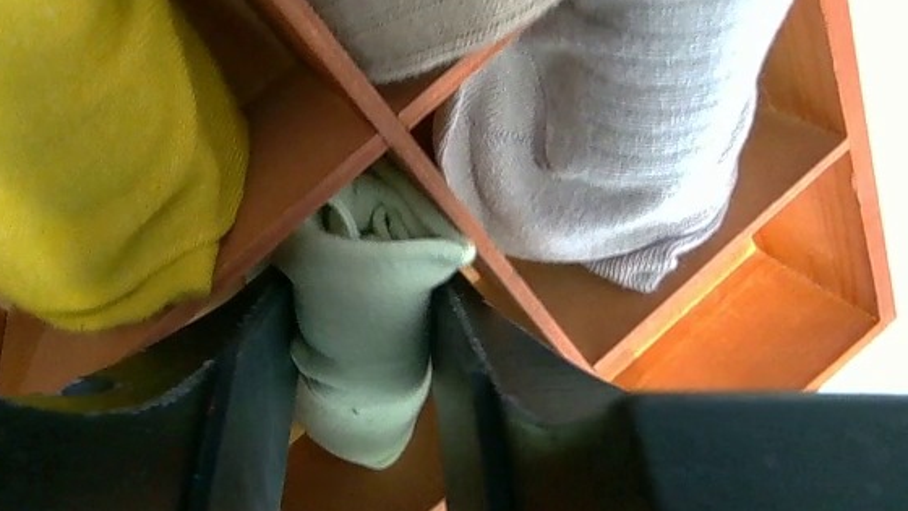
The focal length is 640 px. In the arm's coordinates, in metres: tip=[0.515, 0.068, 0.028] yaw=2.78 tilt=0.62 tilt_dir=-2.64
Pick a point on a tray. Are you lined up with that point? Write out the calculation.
Tray: pixel (850, 188)
Where the gripper would land, going straight down: (364, 267)
Error right in the picture: about 0.117 m
Error up in the picture: about 0.014 m
Picture right, in the arm's axes = (cos(yaw), sin(yaw)) = (cos(2.78), sin(2.78)) = (-0.935, 0.354)
Picture up, in the arm's axes = (-sin(yaw), cos(yaw)) = (-0.354, -0.935)
Move = error right * picture right + error up * picture up = 0.117 * (-0.935, 0.354) + 0.014 * (-0.354, -0.935) = (-0.114, 0.028) m
Goal = tip + move = (0.515, 0.068) + (-0.114, 0.028) = (0.401, 0.096) m
Length of the move = sqrt((-0.114)^2 + 0.028^2) = 0.117 m
Lined up (within 0.02 m)? 0.117 >= 0.02, so no
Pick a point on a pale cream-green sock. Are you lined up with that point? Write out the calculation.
Pale cream-green sock: pixel (360, 359)
Where the gripper would land, going straight down: (364, 267)
Error right in the picture: about -0.012 m
Error up in the picture: about -0.002 m
Picture right, in the arm's axes = (cos(yaw), sin(yaw)) = (cos(2.78), sin(2.78)) = (-0.935, 0.354)
Picture up, in the arm's axes = (-sin(yaw), cos(yaw)) = (-0.354, -0.935)
Move = error right * picture right + error up * picture up = -0.012 * (-0.935, 0.354) + (-0.002) * (-0.354, -0.935) = (0.012, -0.002) m
Goal = tip + move = (0.515, 0.068) + (0.012, -0.002) = (0.527, 0.066) m
Length of the move = sqrt(0.012^2 + (-0.002)^2) = 0.012 m
Lined up (within 0.02 m)? 0.012 < 0.02, so yes
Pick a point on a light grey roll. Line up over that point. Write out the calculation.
Light grey roll: pixel (652, 124)
Where the gripper would land, going straight down: (364, 267)
Error right in the picture: about 0.038 m
Error up in the picture: about 0.043 m
Picture right, in the arm's axes = (cos(yaw), sin(yaw)) = (cos(2.78), sin(2.78)) = (-0.935, 0.354)
Picture up, in the arm's axes = (-sin(yaw), cos(yaw)) = (-0.354, -0.935)
Move = error right * picture right + error up * picture up = 0.038 * (-0.935, 0.354) + 0.043 * (-0.354, -0.935) = (-0.051, -0.027) m
Goal = tip + move = (0.515, 0.068) + (-0.051, -0.027) = (0.464, 0.041) m
Length of the move = sqrt((-0.051)^2 + (-0.027)^2) = 0.058 m
Lined up to begin with (within 0.02 m)? 0.058 >= 0.02, so no
